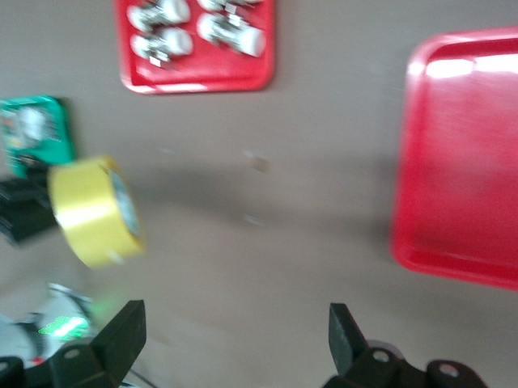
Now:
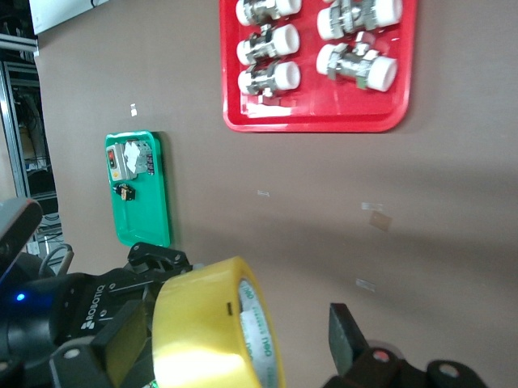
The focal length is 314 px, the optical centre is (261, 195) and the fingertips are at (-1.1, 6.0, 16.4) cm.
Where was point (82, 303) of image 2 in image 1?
out of view
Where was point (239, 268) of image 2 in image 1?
[110, 162]
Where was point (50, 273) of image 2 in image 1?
out of view
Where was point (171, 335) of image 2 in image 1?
[66, 196]
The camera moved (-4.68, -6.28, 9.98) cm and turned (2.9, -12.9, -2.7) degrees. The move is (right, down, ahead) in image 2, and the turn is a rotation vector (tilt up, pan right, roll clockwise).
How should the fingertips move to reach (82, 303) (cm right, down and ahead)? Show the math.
Match in image 1: out of view, so can't triangulate
Depth: about 23.4 cm
Right of the camera: about -13.4 cm
Down from the camera: about 8.2 cm
From the fingertips = (right, down, depth) - fingertips = (-13.4, 8.2, 23.4) - (-1.1, 6.0, 16.4) = (-12.3, 2.2, 7.0) cm
If I closed now, would that point be between the fingertips? no
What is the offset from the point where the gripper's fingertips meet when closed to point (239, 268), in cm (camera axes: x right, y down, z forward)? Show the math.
Match in image 1: (110, 162)
Lens distortion: small
Without the rotation = (110, 162) rotated by (-2.9, 12.9, 2.7) degrees = (191, 175)
Shift in y = 175 - 268 = -93 px
Pixels from centre = 175 - 195 = -20 px
Depth = (focal length * move down - pixels from centre * move ahead) / shift = (314 * (-6.28) - (-20) * 9.98) / (-93) = (-1971.92 - (-199.6)) / (-93) = -1772.32 / (-93) = 19.1 cm
Right of the camera = (x - centre x) * depth / focal length = (239 - 261) * 19.1 / 314 = -1.3 cm
Down from the camera = (y - centre y) * depth / focal length = (268 - 195) * 19.1 / 314 = 4.4 cm
From the fingertips = (right, down, depth) - fingertips = (-1.3, 4.4, 19.1) - (-1.1, 6.0, 16.4) = (-0.2, -1.6, 2.7) cm
If I closed now, would that point be between the fingertips? no
